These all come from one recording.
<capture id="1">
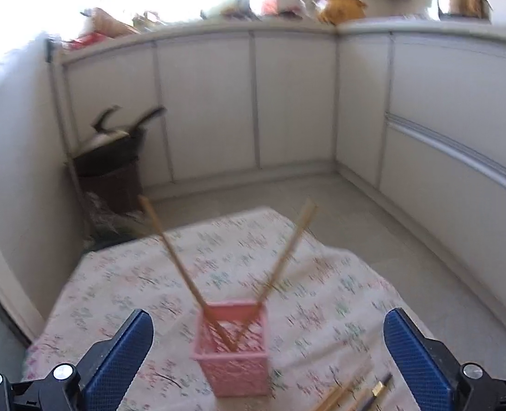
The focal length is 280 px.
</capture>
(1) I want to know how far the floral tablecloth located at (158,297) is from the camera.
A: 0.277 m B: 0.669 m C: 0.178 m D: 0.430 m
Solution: D
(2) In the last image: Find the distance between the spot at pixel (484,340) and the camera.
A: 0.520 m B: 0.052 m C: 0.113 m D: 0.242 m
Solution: A
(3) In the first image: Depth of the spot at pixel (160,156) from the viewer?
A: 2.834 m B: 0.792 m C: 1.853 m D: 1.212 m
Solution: D
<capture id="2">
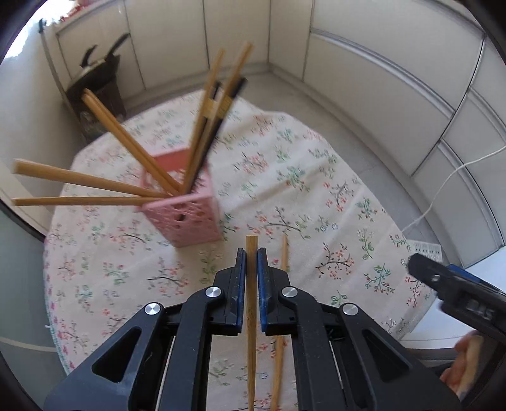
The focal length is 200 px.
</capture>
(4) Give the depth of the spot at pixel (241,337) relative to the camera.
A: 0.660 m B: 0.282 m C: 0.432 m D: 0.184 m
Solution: D
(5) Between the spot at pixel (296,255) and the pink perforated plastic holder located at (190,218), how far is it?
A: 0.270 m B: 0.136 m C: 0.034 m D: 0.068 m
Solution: B
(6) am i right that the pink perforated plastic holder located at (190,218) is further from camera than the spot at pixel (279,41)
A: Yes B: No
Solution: B
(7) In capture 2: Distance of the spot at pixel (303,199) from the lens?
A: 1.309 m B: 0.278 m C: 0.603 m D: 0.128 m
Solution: B
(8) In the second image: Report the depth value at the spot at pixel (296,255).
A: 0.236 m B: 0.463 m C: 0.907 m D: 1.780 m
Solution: A
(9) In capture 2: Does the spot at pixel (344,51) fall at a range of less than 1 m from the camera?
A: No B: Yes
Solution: B
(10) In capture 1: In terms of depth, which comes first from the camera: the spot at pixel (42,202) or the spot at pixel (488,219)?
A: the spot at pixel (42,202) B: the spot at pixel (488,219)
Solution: B
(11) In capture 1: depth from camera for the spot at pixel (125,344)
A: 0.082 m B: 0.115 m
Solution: A
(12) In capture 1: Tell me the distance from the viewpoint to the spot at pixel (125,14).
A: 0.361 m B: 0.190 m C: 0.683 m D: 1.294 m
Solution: D
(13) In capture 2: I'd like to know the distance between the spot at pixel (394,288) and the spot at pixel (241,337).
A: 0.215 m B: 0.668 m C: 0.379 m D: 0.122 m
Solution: A
